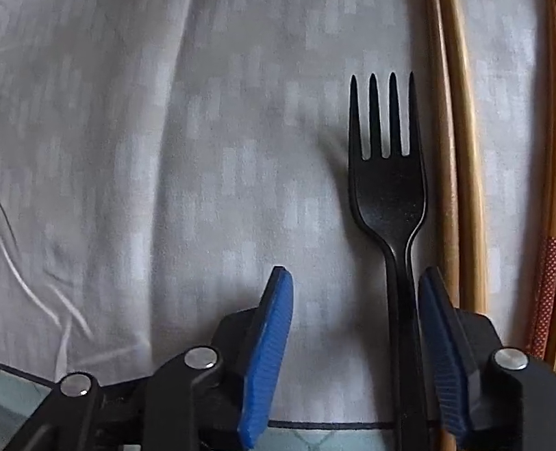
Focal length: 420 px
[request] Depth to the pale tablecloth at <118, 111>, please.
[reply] 14.9 cm
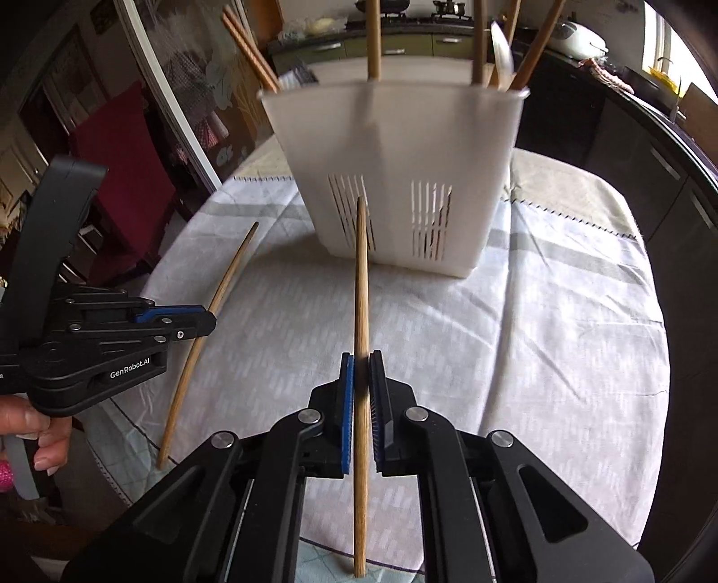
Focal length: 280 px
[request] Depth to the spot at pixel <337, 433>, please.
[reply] 7.7 cm
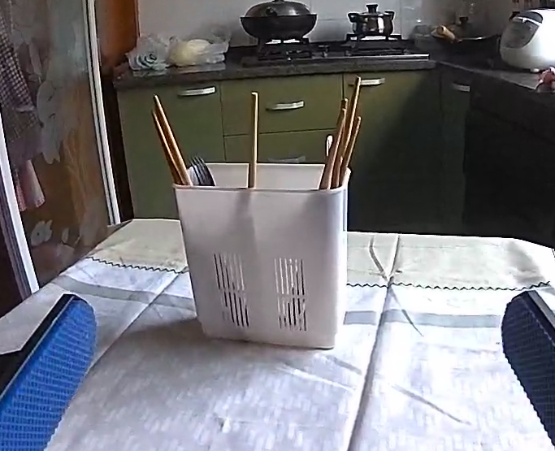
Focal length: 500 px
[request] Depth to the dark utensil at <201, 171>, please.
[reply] 45.6 cm
